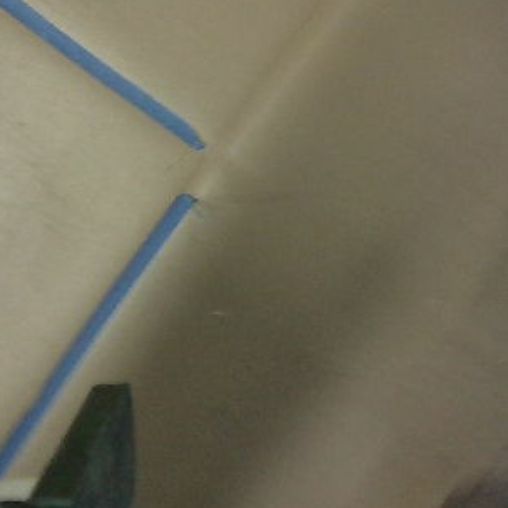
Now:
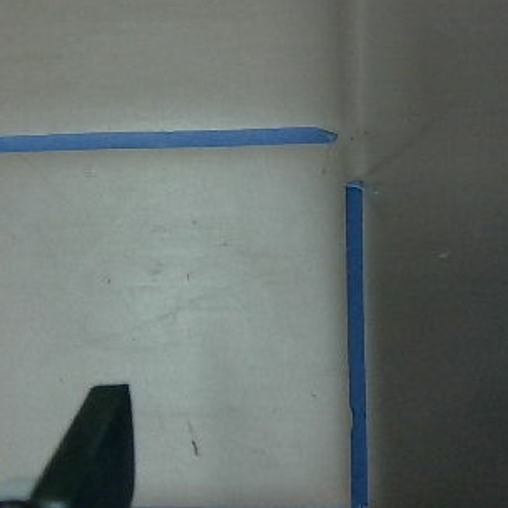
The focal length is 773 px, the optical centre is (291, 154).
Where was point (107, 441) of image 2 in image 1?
on the gripper
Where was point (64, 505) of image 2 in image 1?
on the gripper
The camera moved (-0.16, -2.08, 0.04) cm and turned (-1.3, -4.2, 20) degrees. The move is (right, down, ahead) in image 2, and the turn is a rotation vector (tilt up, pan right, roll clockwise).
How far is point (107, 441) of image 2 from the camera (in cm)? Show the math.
In image 1: it moves with the camera, so can't triangulate
Depth ~ 12.6 cm
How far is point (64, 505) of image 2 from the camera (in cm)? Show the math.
In image 1: it moves with the camera, so can't triangulate
Depth ~ 10.6 cm
